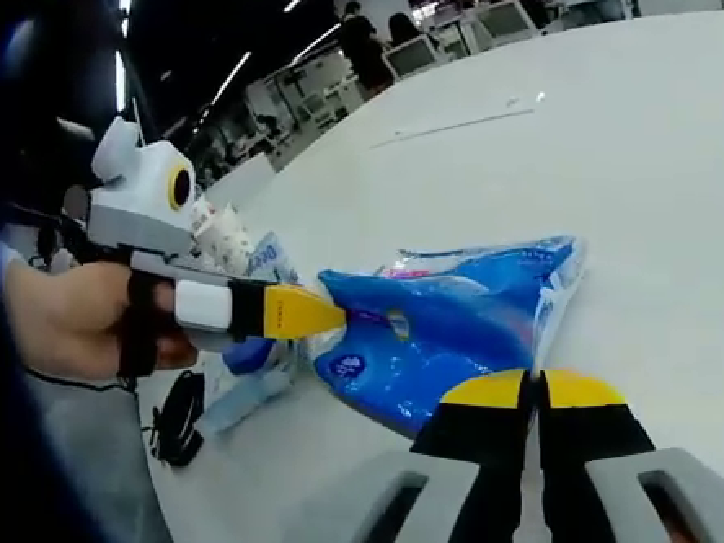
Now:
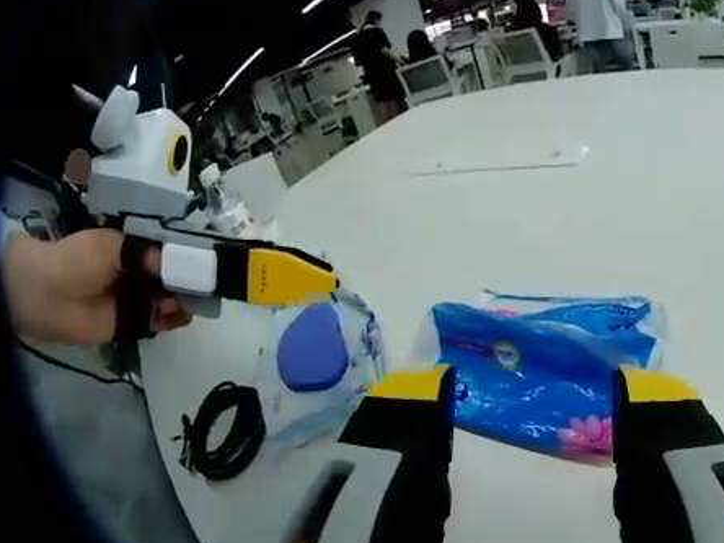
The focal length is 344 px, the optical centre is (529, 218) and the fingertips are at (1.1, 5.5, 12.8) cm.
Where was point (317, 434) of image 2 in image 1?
[244, 415]
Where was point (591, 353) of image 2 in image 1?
[472, 313]
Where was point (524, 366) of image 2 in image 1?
[414, 335]
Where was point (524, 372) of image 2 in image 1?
[416, 343]
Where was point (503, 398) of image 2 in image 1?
[395, 374]
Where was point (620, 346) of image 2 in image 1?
[511, 301]
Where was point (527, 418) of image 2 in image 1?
[407, 396]
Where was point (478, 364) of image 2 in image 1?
[378, 336]
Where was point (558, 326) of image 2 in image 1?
[450, 283]
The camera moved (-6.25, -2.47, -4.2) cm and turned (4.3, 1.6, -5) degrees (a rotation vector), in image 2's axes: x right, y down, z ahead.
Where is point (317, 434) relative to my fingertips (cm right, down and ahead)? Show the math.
Match in image 1: (244, 415)
Lens distortion: too large to triangulate
Depth by eye ≈ 16.2 cm
Right of the camera ≈ -14.1 cm
Down from the camera ≈ 14.4 cm
From the fingertips = (right, down, depth) - fingertips = (-14.1, 14.4, 16.2) - (1.1, 5.5, 12.8) = (-15.2, 8.9, 3.4) cm
Would the fingertips close on that exact spot? no
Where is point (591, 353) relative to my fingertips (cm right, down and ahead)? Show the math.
Match in image 1: (472, 313)
Lens distortion: small
Corrected for the turn = (472, 313) rotated by (-4.3, -1.6, 5) degrees = (451, 336)
Shift in x = 451 - 591 = -140 px
Pixels from centre = 451 - 529 = -78 px
Depth = (focal length × move right - pixels from centre × move ahead) / shift = (344 × (-6.25) - (-78) × (-4.2)) / (-140) = (-2150 - 327.6) / (-140) = -2477.6 / (-140) = 17.7 cm
Right of the camera ≈ 3.4 cm
Down from the camera ≈ 7.4 cm
From the fingertips = (right, down, depth) - fingertips = (3.4, 7.4, 17.7) - (1.1, 5.5, 12.8) = (2.3, 1.9, 4.9) cm
Would the fingertips close on that exact spot? no
